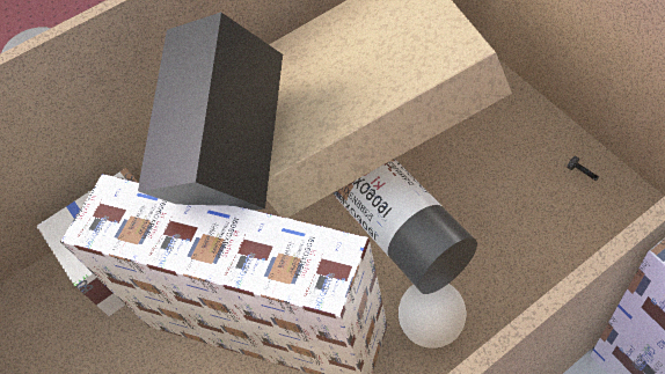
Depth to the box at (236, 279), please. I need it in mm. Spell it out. four hundred fifty millimetres
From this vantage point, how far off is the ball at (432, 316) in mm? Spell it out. five hundred thirty-seven millimetres
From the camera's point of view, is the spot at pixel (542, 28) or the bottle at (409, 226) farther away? the spot at pixel (542, 28)
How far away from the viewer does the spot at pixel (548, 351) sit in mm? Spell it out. four hundred thirty-one millimetres
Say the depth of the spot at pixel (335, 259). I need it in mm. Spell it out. four hundred forty-seven millimetres
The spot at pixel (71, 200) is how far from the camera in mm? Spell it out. six hundred fifty-three millimetres
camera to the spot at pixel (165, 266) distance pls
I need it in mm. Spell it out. four hundred sixty-three millimetres
